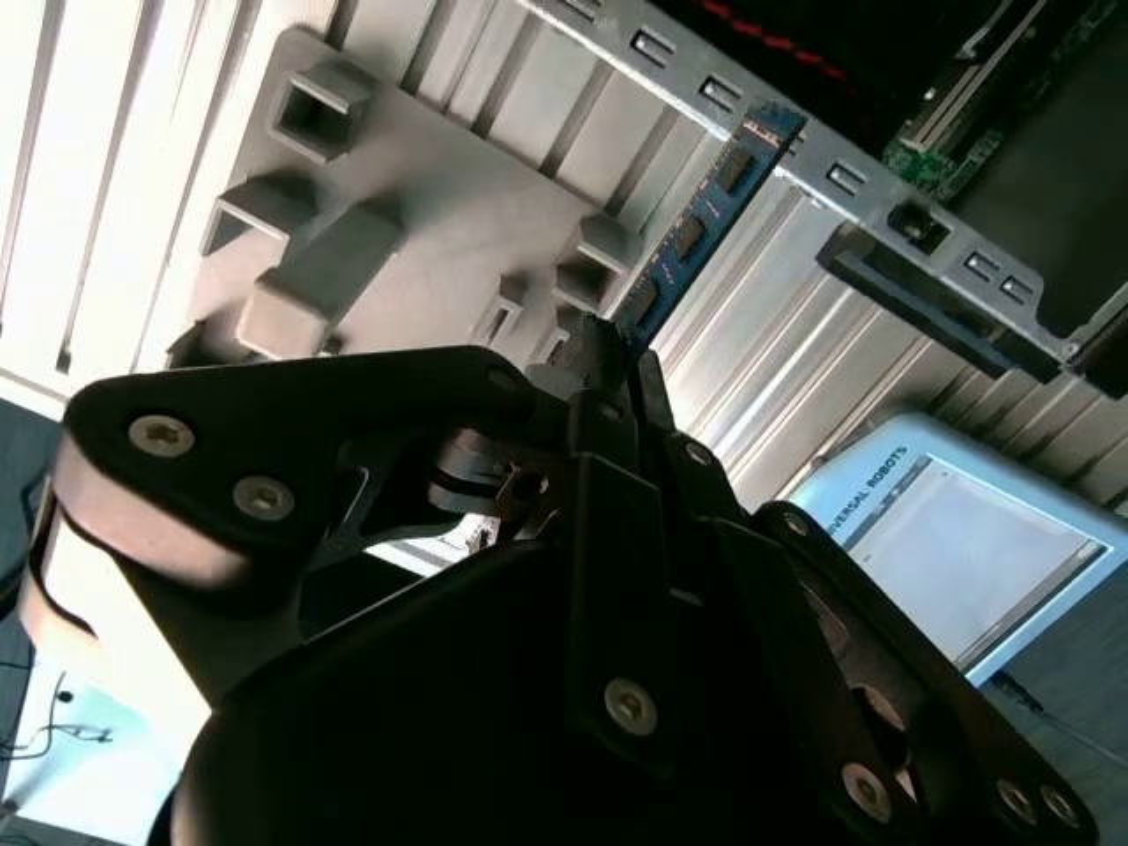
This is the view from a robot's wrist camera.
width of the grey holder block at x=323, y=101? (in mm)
40 millimeters
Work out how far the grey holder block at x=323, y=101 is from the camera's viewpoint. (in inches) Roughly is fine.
13 inches
